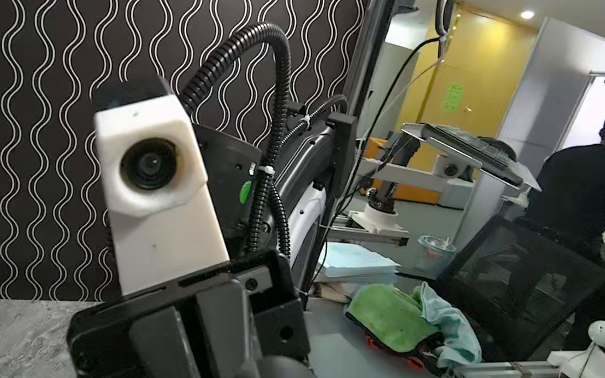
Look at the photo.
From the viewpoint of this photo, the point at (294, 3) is 651 millimetres away.
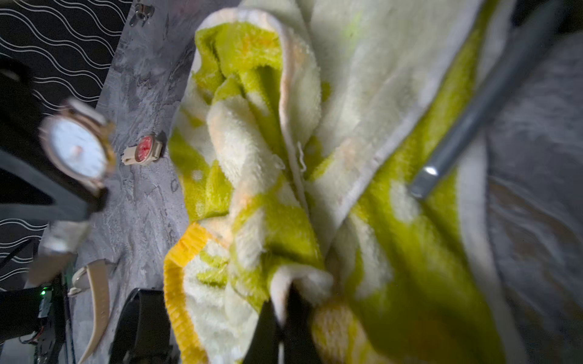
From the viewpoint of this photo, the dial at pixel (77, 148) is 97 millimetres away.
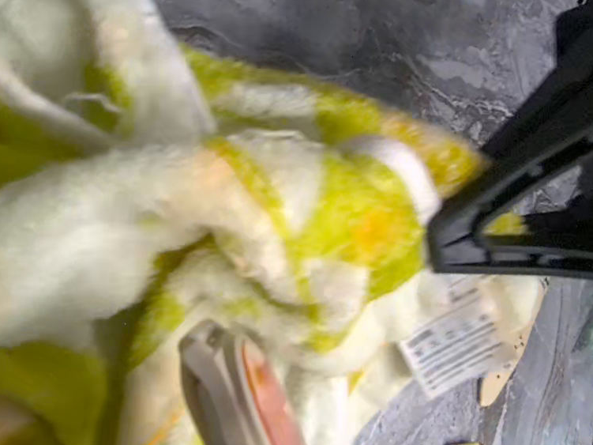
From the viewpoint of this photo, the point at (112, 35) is 115 millimetres away.
